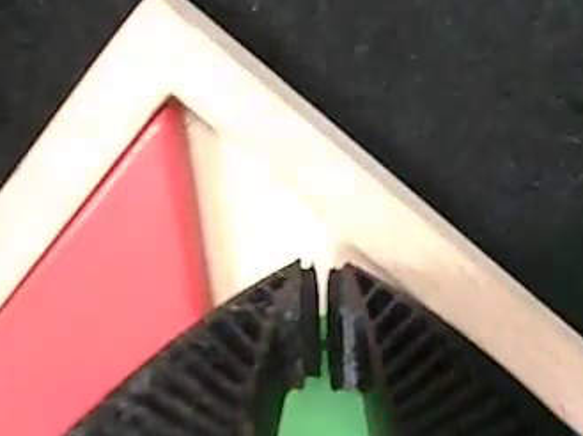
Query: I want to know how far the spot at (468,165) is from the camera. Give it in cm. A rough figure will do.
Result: Roughly 12 centimeters.
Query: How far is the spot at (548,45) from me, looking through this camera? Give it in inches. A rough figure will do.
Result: Roughly 4 inches.
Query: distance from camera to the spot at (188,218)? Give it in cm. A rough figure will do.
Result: Roughly 12 centimeters.
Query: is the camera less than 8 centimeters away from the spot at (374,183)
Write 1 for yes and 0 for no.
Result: 0
